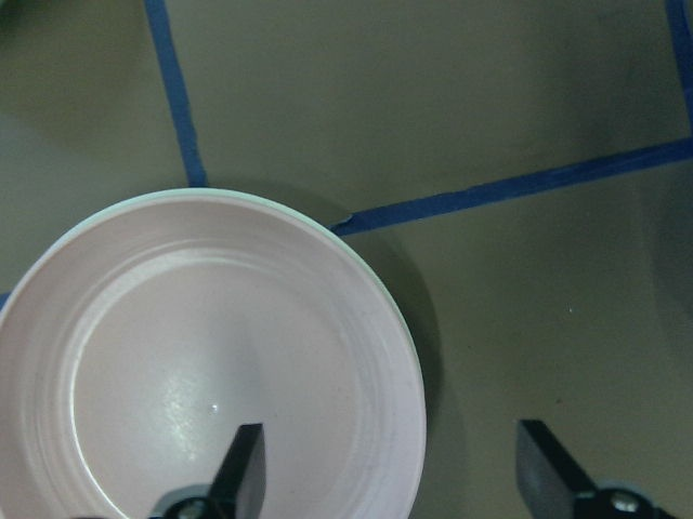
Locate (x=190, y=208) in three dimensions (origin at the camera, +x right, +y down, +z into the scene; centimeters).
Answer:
(-7.6, -2.4, 23.5)

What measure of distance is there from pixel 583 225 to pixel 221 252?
18.9cm

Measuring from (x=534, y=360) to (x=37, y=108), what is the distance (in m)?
0.297

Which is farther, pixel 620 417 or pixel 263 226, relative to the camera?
pixel 620 417

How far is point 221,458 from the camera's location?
267mm

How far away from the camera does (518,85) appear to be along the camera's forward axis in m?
0.260

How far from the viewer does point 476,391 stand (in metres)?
0.270

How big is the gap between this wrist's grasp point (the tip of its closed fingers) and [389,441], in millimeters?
98

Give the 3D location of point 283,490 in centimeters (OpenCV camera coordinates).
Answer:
(-3.6, 12.4, 26.8)

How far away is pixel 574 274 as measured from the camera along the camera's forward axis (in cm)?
26.5

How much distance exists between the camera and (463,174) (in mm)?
263

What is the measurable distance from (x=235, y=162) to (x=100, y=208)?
77 millimetres

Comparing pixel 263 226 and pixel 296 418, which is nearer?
pixel 263 226

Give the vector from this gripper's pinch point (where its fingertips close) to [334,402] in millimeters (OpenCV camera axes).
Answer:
(-21, 18, 104)

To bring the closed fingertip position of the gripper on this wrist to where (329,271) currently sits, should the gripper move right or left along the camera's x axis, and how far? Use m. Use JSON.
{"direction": "left", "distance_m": 0.023}

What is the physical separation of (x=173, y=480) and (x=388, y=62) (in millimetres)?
250

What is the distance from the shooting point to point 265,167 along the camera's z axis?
0.265m

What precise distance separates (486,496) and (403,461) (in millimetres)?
63

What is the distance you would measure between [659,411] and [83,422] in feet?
1.001

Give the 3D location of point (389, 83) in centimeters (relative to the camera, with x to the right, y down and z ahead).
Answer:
(2.0, -9.1, 26.1)

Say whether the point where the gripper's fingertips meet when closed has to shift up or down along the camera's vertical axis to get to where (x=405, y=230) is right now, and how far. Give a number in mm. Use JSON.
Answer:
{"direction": "up", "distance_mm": 73}

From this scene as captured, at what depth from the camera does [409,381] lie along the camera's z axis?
24.9 cm

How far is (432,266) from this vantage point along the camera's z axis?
0.872 ft

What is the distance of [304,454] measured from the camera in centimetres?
26.7
